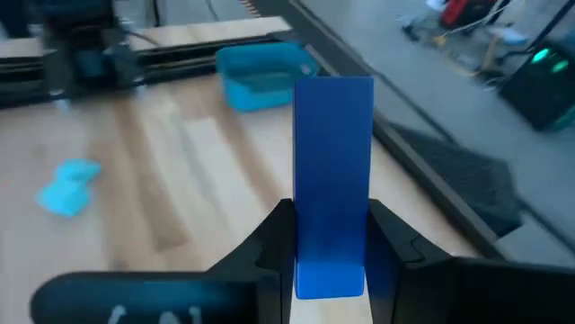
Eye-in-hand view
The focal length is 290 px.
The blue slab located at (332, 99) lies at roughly 9 centimetres from the camera.
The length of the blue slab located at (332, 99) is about 7 centimetres.
